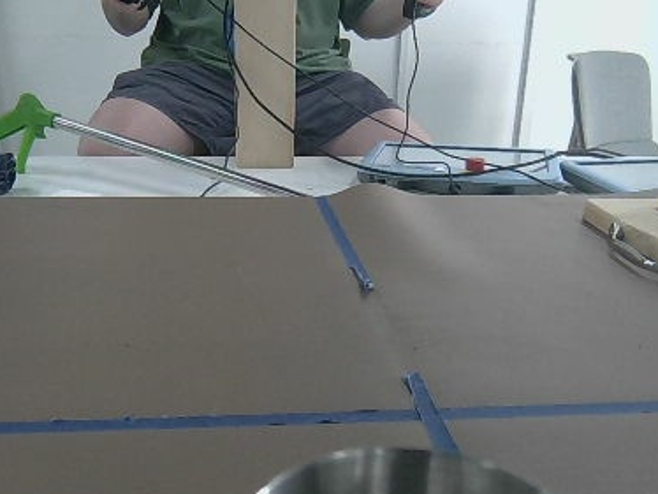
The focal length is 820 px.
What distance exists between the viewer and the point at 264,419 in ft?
1.180

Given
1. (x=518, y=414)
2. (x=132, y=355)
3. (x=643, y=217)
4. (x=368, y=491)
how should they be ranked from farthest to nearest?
(x=643, y=217)
(x=132, y=355)
(x=518, y=414)
(x=368, y=491)

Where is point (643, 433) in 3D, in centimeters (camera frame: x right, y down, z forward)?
(13.8, 8.2, 35.9)

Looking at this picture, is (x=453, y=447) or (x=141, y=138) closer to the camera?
(x=453, y=447)

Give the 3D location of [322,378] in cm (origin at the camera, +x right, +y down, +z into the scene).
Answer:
(-0.3, 6.5, 39.9)

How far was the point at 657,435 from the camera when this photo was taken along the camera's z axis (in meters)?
0.358

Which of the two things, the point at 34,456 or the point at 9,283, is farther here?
the point at 9,283

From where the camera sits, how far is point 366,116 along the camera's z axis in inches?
62.20

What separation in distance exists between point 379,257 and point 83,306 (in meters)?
0.213

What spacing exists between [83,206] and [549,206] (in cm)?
40.7

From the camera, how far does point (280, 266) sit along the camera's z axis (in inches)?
22.04

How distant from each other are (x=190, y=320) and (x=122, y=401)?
9.9 centimetres

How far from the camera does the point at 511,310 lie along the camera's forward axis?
0.495 metres

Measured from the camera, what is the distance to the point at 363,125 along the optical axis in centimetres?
157.2

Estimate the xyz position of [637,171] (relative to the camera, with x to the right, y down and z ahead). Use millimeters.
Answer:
(460, -112, 1248)

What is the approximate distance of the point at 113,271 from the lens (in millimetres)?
542

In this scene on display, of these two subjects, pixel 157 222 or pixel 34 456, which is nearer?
pixel 34 456

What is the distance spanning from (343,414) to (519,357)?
0.377 feet

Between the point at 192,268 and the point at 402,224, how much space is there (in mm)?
194

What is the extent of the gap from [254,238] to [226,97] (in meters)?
1.065

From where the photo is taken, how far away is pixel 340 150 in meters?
1.588

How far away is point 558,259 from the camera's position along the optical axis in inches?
23.42

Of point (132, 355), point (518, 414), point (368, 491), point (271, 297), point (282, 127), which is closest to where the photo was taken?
point (368, 491)
